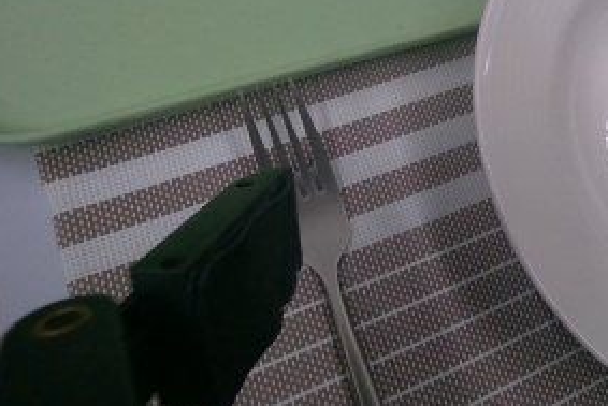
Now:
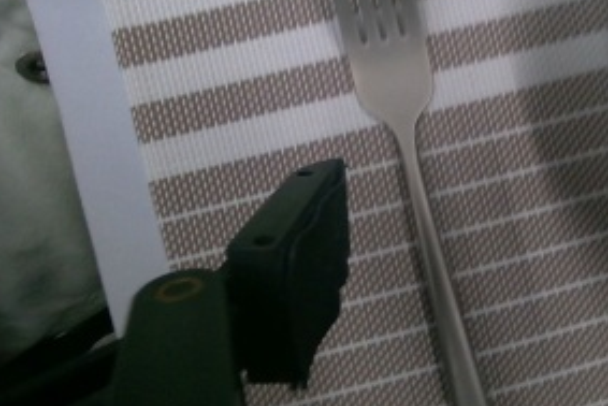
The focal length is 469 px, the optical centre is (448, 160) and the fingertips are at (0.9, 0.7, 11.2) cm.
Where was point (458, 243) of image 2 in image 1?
[386, 369]
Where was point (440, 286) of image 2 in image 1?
out of view
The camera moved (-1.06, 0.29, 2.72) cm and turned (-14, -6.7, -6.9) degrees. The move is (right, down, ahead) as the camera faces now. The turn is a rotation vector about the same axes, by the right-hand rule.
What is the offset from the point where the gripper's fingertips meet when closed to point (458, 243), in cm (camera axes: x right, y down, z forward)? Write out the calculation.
In image 1: (386, 369)
Lens distortion: small
Corrected for the turn = (386, 369) rotated by (14, 6.7, 6.9) degrees = (428, 237)
Parallax in x = 428 − 458 = -30 px
Pixels from centre = 428 − 448 = -20 px
Depth = (focal length × move right − pixels from centre × move ahead) / parallax = (469 × (-1.06) − (-20) × 2.72) / (-30) = (-497.14 − (-54.4)) / (-30) = -442.74 / (-30) = 14.8 cm
Right of the camera = (x − centre x) × depth / focal length = (458 − 448) × 14.8 / 469 = 0.3 cm
Down from the camera = (y − centre y) × depth / focal length = (243 − 160) × 14.8 / 469 = 2.6 cm
Offset = (right, down, depth) − fingertips = (0.3, 2.6, 14.8) − (0.9, 0.7, 11.2) = (-0.6, 1.9, 3.6) cm
Would the fingertips close on that exact spot? no
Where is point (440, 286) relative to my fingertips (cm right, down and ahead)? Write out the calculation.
In image 1: out of view, so can't triangulate
Depth by eye ≈ 14.0 cm
Right of the camera = (x − centre x) × depth / focal length = (440 − 448) × 14.0 / 469 = -0.2 cm
Down from the camera = (y − centre y) × depth / focal length = (286 − 160) × 14.0 / 469 = 3.8 cm
Offset = (right, down, depth) − fingertips = (-0.2, 3.8, 14.0) − (0.9, 0.7, 11.2) = (-1.1, 3.1, 2.8) cm
Would the fingertips close on that exact spot? no
